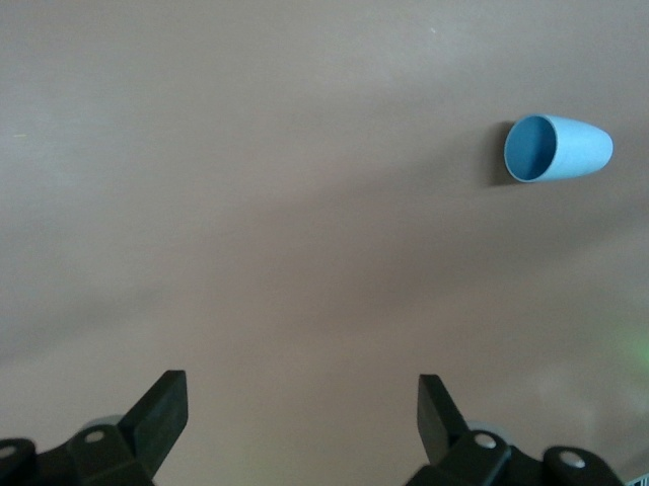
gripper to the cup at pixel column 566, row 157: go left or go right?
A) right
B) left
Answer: A)
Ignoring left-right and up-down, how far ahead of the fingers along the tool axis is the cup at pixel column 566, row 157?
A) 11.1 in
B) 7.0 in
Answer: A)
